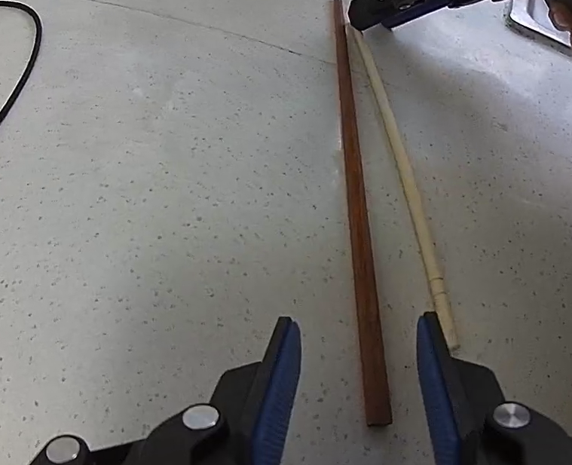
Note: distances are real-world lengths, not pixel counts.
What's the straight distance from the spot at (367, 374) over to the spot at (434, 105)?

~141 mm

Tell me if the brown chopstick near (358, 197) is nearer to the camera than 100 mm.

nope

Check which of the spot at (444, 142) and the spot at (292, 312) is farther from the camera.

the spot at (444, 142)

